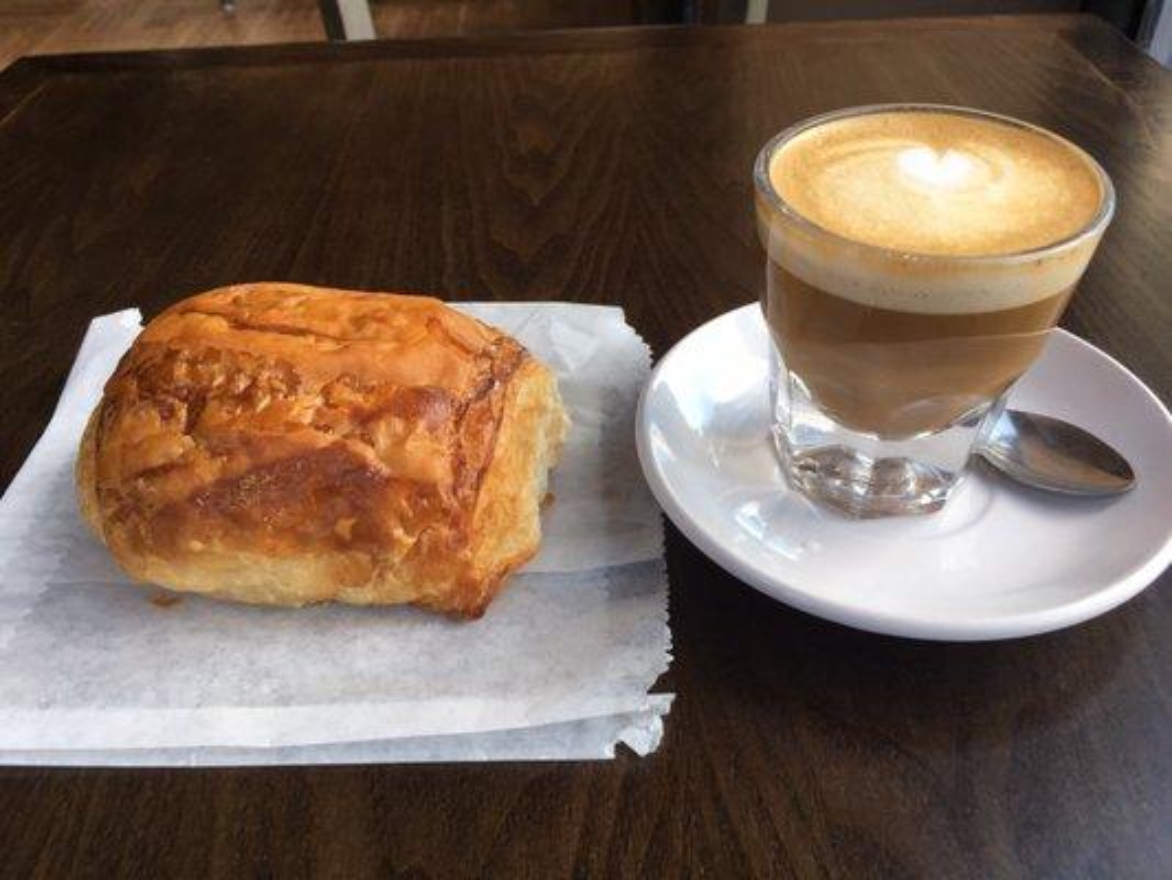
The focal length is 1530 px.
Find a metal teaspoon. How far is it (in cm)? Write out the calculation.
Location: (1054, 456)
Edges: (986, 436), (1133, 480)
Size in the image = sqrt((1133 - 986)**2 + (480 - 436)**2) = 153 px
Real size ~ 3.8 cm
Depth = focal length * real size / size in the image = 1530 * 3.8 / 153 = 38.0 cm
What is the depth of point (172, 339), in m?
0.354
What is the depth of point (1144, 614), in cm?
34.3
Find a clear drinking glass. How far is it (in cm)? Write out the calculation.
Location: (891, 346)
Edges: (799, 487), (1041, 130)
Size in the image = sqrt((1041 - 799)**2 + (487 - 130)**2) = 431 px
Real size ~ 10.3 cm
Depth = focal length * real size / size in the image = 1530 * 10.3 / 431 = 36.6 cm
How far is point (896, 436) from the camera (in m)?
0.388
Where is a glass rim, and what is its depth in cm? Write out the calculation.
Location: (920, 256)
Edges: (753, 168), (1113, 207)
Size in the image = sqrt((1113 - 753)**2 + (207 - 168)**2) = 362 px
Real size ~ 8.3 cm
Depth = focal length * real size / size in the image = 1530 * 8.3 / 362 = 35.1 cm
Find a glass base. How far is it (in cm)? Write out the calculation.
Location: (869, 456)
Edges: (775, 438), (964, 471)
Size in the image = sqrt((964 - 775)**2 + (471 - 438)**2) = 192 px
Real size ~ 4.9 cm
Depth = focal length * real size / size in the image = 1530 * 4.9 / 192 = 39.0 cm
